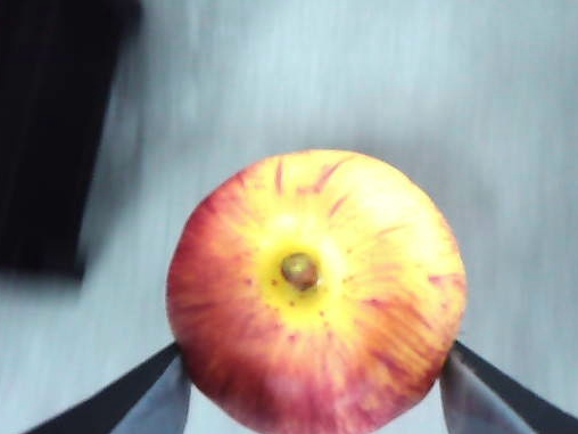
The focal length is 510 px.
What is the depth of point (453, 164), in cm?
17.4
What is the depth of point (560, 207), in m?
0.168
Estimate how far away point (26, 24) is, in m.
0.142
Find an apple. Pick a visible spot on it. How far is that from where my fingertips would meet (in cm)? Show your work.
Where the fingertips would meet: at (319, 351), depth ≈ 13.4 cm
Apple: at (316, 287), depth ≈ 10.3 cm
Forward = object depth - fingertip depth = 10.3 - 13.4 = -3.1 cm
Right of the fingertips ≈ 0.0 cm
Down from the fingertips ≈ -1.9 cm
Total distance = sqrt(forward^2 + right^2 + down^2) = sqrt((-3.1)^2 + 0.0^2 + (-1.9)^2) = 3.6 cm
